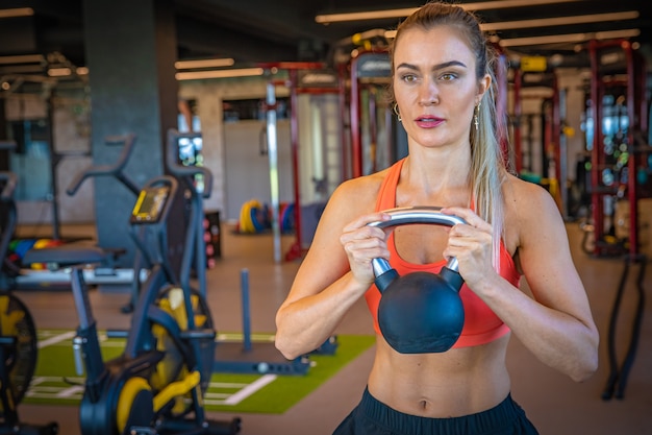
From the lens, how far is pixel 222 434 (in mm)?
3541

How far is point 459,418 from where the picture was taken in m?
1.40

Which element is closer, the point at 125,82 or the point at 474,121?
the point at 474,121

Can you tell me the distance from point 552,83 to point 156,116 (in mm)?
6457

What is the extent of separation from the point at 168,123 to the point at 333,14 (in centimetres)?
371

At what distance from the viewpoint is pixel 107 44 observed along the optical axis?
7.54 m

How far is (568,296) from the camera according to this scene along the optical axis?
1.34 meters

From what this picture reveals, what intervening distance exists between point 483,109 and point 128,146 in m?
2.49

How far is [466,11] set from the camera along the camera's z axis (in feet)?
4.62

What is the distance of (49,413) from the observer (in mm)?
4078

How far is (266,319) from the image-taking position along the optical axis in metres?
6.09

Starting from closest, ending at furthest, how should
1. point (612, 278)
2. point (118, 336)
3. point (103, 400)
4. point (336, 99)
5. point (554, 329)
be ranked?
point (554, 329), point (103, 400), point (118, 336), point (612, 278), point (336, 99)

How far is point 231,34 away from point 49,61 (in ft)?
9.22

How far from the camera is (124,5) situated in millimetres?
7504

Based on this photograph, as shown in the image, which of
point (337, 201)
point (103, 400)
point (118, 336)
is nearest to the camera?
point (337, 201)

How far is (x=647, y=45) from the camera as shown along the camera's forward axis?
45.8ft

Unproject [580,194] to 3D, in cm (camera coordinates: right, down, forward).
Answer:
(445, -40, 1336)

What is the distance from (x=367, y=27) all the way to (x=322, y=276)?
11.3 metres

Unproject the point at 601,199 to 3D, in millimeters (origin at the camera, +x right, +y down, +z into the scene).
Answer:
(3142, -202, 8727)

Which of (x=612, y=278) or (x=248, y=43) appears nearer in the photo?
(x=612, y=278)

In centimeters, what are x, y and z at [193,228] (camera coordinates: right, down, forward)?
(-63, 5, 364)

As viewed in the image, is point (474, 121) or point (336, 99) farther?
point (336, 99)

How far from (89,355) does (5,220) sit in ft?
24.4
